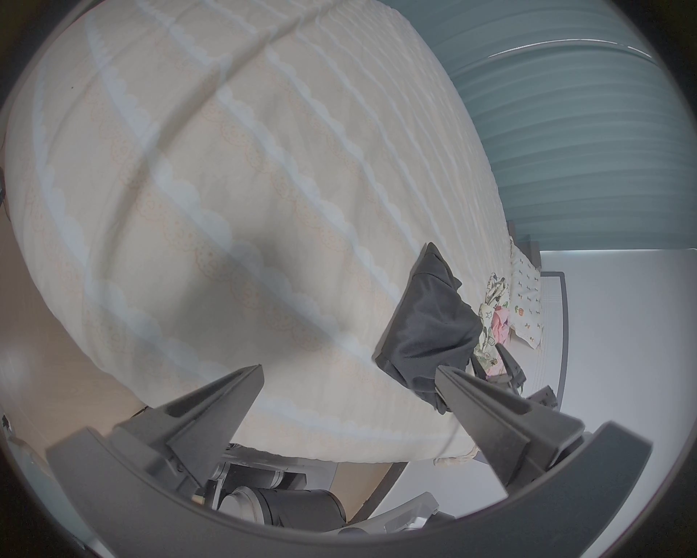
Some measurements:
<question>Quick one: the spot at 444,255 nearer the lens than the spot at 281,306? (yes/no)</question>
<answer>no</answer>
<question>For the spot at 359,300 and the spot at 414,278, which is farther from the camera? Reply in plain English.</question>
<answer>Of the spot at 359,300 and the spot at 414,278, the camera is farther from the spot at 414,278.</answer>
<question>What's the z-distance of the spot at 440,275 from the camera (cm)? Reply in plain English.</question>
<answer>From the lens, the spot at 440,275 is about 23.6 centimeters away.</answer>
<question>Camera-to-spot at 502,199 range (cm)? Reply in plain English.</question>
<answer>The camera's distance to the spot at 502,199 comes out to 124.9 centimeters.</answer>
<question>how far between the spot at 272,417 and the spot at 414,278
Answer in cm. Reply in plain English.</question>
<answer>The Euclidean distance from the spot at 272,417 to the spot at 414,278 measures 21.1 centimeters.</answer>
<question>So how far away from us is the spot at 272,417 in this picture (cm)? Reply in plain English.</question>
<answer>As far as I can tell, the spot at 272,417 is 12.3 centimeters from the camera.</answer>
